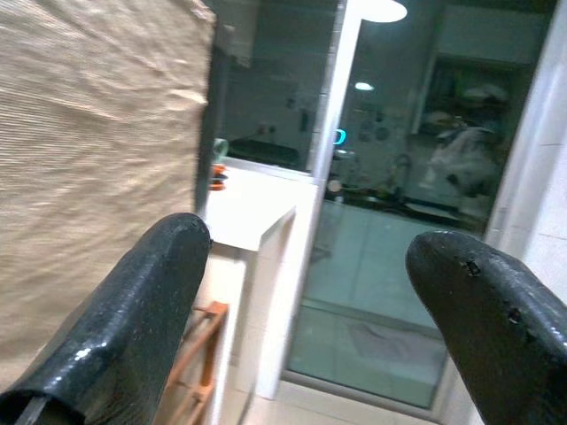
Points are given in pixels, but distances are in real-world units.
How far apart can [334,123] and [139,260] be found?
1022 millimetres

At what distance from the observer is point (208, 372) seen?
0.713 m

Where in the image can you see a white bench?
[252,221]

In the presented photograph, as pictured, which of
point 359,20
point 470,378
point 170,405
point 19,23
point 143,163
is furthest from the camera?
point 359,20

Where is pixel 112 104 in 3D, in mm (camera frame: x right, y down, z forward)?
(-130, -81, 283)

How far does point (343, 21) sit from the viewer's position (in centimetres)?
102.8

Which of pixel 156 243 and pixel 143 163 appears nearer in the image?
pixel 156 243

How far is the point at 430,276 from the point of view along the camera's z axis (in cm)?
9.1

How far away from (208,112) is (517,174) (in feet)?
3.164

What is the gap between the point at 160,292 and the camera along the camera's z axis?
0.230 feet

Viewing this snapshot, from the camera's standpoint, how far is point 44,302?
0.836 feet

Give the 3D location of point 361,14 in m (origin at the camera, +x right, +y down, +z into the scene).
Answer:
(0.240, -0.553, 1.033)

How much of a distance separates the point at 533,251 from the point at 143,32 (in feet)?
3.533

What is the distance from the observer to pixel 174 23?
349 millimetres

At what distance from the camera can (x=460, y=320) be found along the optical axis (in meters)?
0.080

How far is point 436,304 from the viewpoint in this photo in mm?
90
